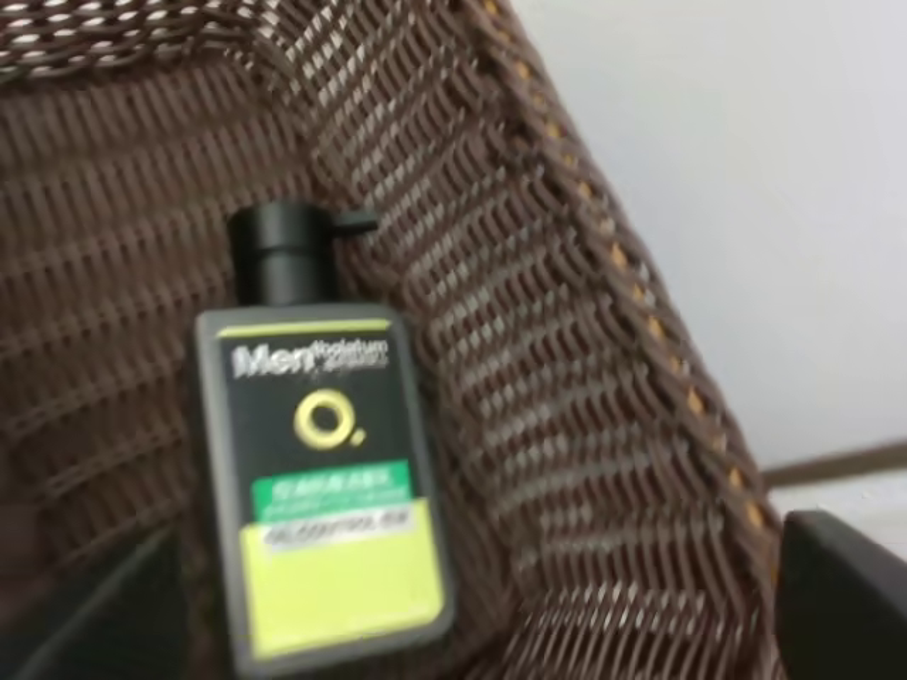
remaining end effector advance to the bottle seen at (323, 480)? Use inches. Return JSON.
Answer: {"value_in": 3.9}
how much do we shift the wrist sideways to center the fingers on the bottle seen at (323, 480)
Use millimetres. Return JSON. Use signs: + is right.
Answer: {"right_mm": -35}
